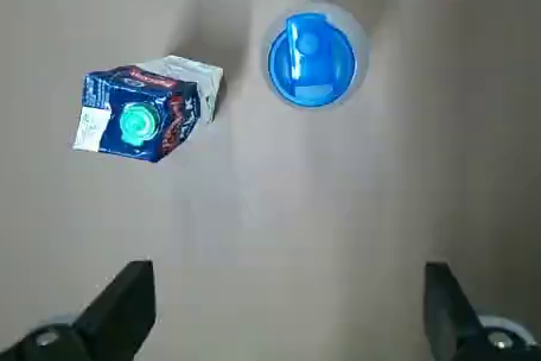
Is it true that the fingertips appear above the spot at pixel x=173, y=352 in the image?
Yes.
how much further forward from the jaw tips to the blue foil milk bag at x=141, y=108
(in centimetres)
24.1 centimetres.
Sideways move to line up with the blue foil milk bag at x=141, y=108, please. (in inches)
Left by 5.7 inches.
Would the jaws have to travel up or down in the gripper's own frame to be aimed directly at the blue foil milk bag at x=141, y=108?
Up.
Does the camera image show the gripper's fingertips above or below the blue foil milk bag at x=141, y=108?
Below.
